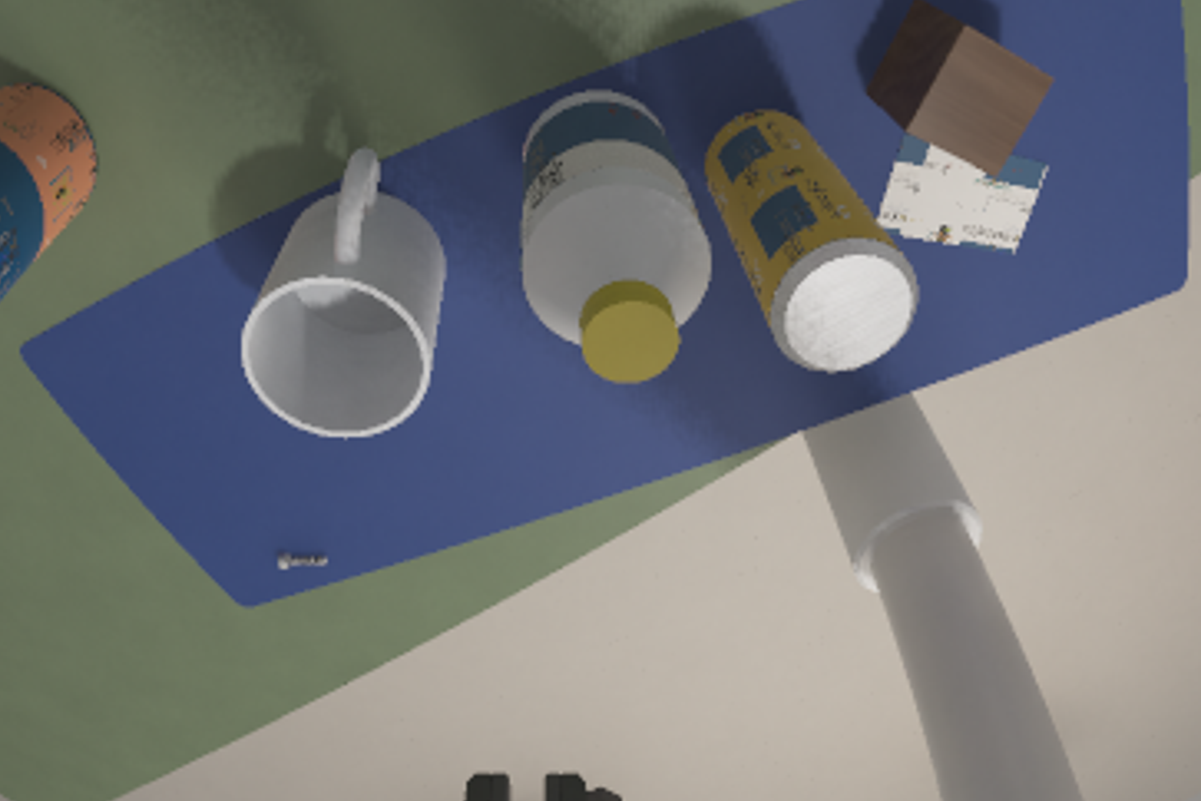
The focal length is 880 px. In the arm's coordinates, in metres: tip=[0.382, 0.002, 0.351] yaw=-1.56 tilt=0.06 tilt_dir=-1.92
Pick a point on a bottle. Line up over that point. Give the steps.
Bottle: pixel (610, 233)
Where the gripper would land: (523, 80)
Error right in the image ≈ 0.027 m
Error up in the image ≈ -0.016 m
Image right, in the arm's axes = (cos(yaw), sin(yaw)) = (cos(-1.56), sin(-1.56)) = (0.011, -1.000)
Image up, in the arm's axes = (-sin(yaw), cos(yaw)) = (1.000, 0.011)
Move = error right * image right + error up * image up = 0.027 * (0.011, -1.000) + (-0.016) * (1.000, 0.011) = (-0.016, -0.027) m
Goal = tip + move = (0.382, 0.002) + (-0.016, -0.027) = (0.366, -0.025) m
Distance to move = sqrt((-0.016)^2 + (-0.027)^2) = 0.031 m
Already lined up (within 0.02 m)? 0.031 >= 0.02, so no
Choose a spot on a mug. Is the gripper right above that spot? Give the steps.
Mug: pixel (342, 332)
Where the gripper would land: (523, 80)
Error right in the image ≈ -0.096 m
Error up in the image ≈ -0.120 m
Image right, in the arm's axes = (cos(yaw), sin(yaw)) = (cos(-1.56), sin(-1.56)) = (0.011, -1.000)
Image up, in the arm's axes = (-sin(yaw), cos(yaw)) = (1.000, 0.011)
Move = error right * image right + error up * image up = -0.096 * (0.011, -1.000) + (-0.120) * (1.000, 0.011) = (-0.121, 0.095) m
Goal = tip + move = (0.382, 0.002) + (-0.121, 0.095) = (0.261, 0.097) m
Distance to move = sqrt((-0.121)^2 + 0.095^2) = 0.154 m
Lined up (within 0.02 m)? 0.154 >= 0.02, so no
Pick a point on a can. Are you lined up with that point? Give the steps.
Can: pixel (808, 243)
Where the gripper would land: (523, 80)
Error right in the image ≈ 0.092 m
Error up in the image ≈ -0.019 m
Image right, in the arm's axes = (cos(yaw), sin(yaw)) = (cos(-1.56), sin(-1.56)) = (0.011, -1.000)
Image up, in the arm's axes = (-sin(yaw), cos(yaw)) = (1.000, 0.011)
Move = error right * image right + error up * image up = 0.092 * (0.011, -1.000) + (-0.019) * (1.000, 0.011) = (-0.018, -0.092) m
Goal = tip + move = (0.382, 0.002) + (-0.018, -0.092) = (0.364, -0.090) m
Distance to move = sqrt((-0.018)^2 + (-0.092)^2) = 0.094 m
Lined up (within 0.02 m)? 0.094 >= 0.02, so no
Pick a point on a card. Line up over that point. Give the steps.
Card: pixel (957, 196)
Where the gripper would land: (523, 80)
Error right in the image ≈ 0.211 m
Error up in the image ≈ -0.058 m
Image right, in the arm's axes = (cos(yaw), sin(yaw)) = (cos(-1.56), sin(-1.56)) = (0.011, -1.000)
Image up, in the arm's axes = (-sin(yaw), cos(yaw)) = (1.000, 0.011)
Move = error right * image right + error up * image up = 0.211 * (0.011, -1.000) + (-0.058) * (1.000, 0.011) = (-0.056, -0.212) m
Goal = tip + move = (0.382, 0.002) + (-0.056, -0.212) = (0.326, -0.210) m
Distance to move = sqrt((-0.056)^2 + (-0.212)^2) = 0.219 m
Already lined up (within 0.02 m)? 0.219 >= 0.02, so no
